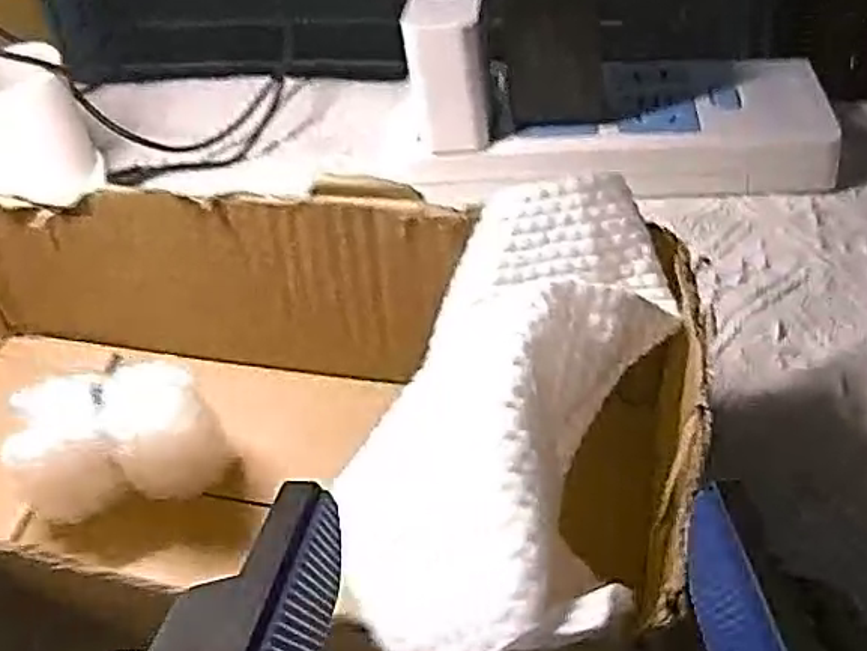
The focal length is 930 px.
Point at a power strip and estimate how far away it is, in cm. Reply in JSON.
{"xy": [705, 127], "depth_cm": 37.2}
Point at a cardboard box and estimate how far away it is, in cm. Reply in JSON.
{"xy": [296, 310], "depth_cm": 29.3}
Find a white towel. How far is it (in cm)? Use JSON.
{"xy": [454, 561], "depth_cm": 16.2}
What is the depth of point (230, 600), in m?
0.089
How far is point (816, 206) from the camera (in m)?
0.366
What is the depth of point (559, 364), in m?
0.205
